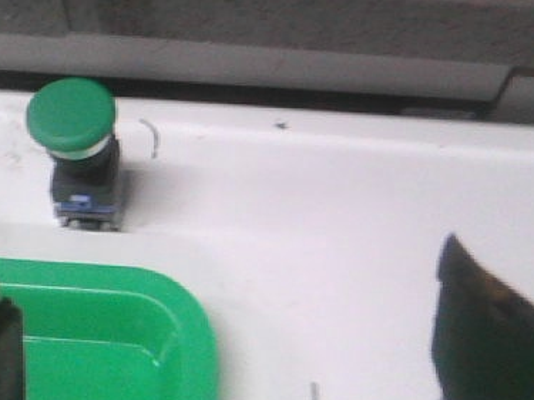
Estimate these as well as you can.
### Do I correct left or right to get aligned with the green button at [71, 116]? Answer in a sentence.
The side of the gripper that the green button at [71, 116] is on is the left.

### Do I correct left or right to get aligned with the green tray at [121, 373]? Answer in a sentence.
The side of the gripper that the green tray at [121, 373] is on is the left.

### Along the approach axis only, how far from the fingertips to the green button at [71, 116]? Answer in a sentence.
Depth-wise, along the approach, the green button at [71, 116] lies in front of the fingers by 17.4 centimetres.

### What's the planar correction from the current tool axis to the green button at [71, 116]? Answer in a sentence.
The alignment correction needed for the green button at [71, 116] in the tool frame is 6.0 centimetres to the left and 2.6 centimetres down.

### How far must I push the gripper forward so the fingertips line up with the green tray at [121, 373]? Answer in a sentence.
Looking down the gripper's axis, the fingertips are behind the green tray at [121, 373] by 14.4 centimetres.

